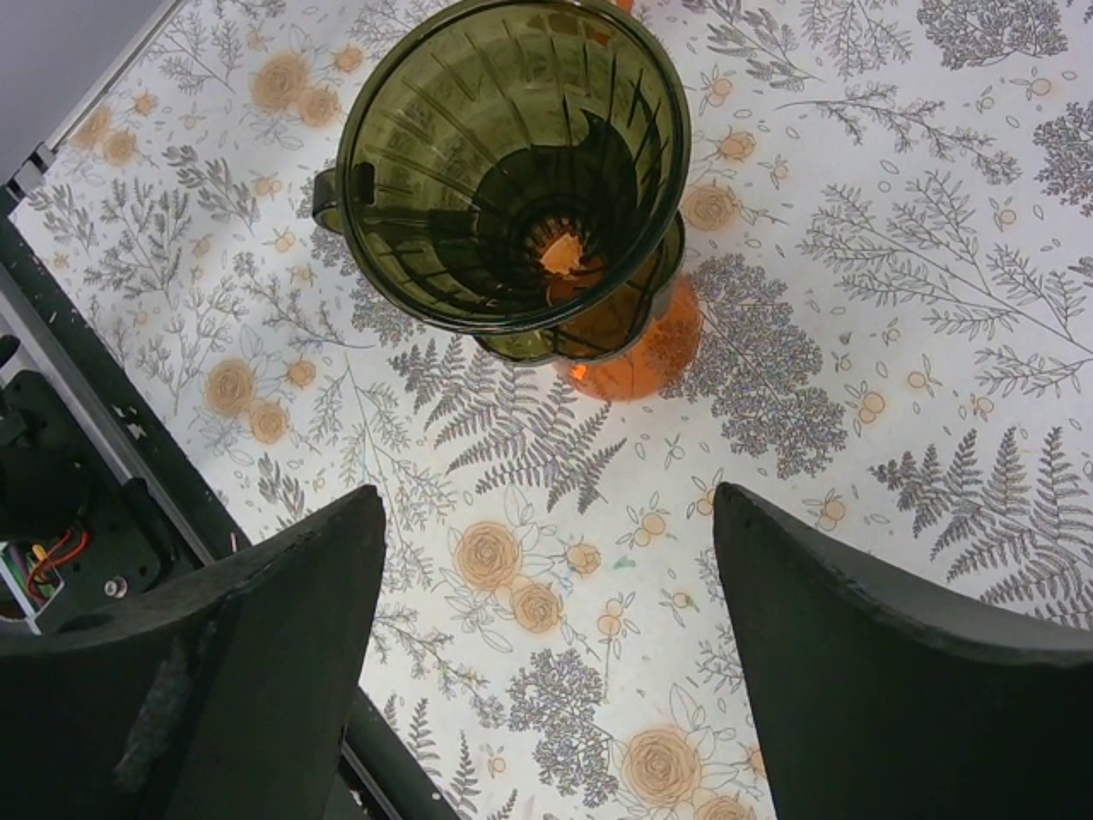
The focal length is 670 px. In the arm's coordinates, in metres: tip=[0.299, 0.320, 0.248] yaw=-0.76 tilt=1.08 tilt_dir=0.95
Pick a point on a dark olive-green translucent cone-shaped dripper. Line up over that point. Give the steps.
Dark olive-green translucent cone-shaped dripper: at (514, 128)
Going straight down, the gripper lands at: (659, 528)
Gap right in the image ≈ -0.026 m
Gap up in the image ≈ 0.134 m
Image right, in the arm's axes = (cos(yaw), sin(yaw)) = (cos(-0.76), sin(-0.76)) = (0.725, -0.689)
Image up, in the arm's axes = (-sin(yaw), cos(yaw)) = (0.689, 0.725)
Move = gap right × image right + gap up × image up = -0.026 × (0.725, -0.689) + 0.134 × (0.689, 0.725) = (0.073, 0.115) m
Goal = tip + move = (0.299, 0.320) + (0.073, 0.115) = (0.372, 0.435) m
Distance to move = √(0.073² + 0.115²) = 0.136 m
Lined up already (within 0.02 m)? 0.136 ≥ 0.02, so no
